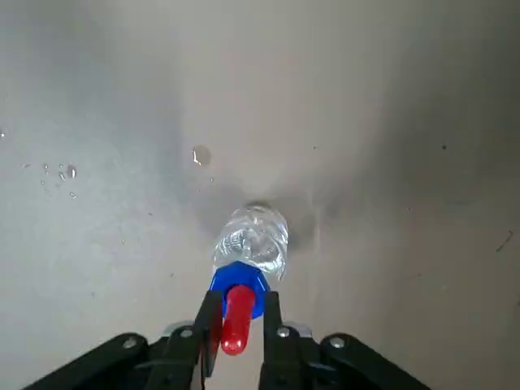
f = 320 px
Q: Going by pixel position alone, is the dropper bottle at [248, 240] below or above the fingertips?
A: above
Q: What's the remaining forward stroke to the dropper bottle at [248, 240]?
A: roughly 61 millimetres
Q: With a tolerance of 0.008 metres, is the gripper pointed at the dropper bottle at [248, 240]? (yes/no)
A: no
